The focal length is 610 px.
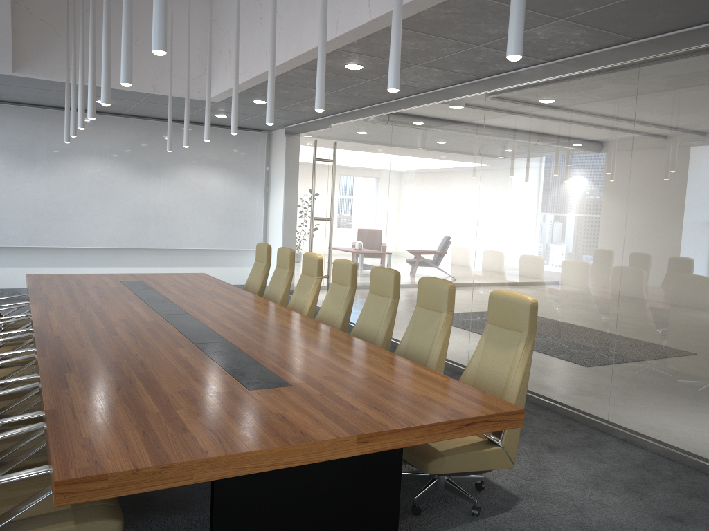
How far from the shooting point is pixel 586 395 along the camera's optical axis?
19.1 feet

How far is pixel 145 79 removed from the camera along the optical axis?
8843 mm

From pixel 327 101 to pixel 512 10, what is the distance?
6667mm

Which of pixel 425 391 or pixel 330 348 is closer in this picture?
pixel 425 391

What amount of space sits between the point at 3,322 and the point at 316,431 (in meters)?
4.41

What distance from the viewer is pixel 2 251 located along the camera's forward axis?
1099 cm

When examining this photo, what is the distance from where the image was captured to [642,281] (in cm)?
530

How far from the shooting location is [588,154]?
5803 mm

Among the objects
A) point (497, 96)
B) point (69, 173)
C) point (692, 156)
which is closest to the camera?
point (692, 156)

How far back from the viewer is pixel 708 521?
4034mm

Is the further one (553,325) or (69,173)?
(69,173)

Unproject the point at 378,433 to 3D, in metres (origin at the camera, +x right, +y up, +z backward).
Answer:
(0.11, -0.79, -2.88)

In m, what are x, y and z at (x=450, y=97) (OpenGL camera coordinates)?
(1.19, 2.08, -7.59)

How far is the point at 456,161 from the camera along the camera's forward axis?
753 cm

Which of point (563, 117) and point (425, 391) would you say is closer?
point (425, 391)

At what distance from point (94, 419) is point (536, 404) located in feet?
15.5

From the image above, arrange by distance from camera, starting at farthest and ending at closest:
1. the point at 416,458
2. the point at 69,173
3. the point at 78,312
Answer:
1. the point at 69,173
2. the point at 78,312
3. the point at 416,458

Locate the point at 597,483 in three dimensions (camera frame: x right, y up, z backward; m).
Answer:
(1.79, -1.61, -4.54)

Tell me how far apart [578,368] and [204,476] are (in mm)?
4392

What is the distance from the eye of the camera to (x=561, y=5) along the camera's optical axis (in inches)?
178

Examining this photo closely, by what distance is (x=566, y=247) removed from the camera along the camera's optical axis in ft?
19.8

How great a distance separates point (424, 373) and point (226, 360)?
1301mm

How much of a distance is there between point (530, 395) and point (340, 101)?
16.6 ft
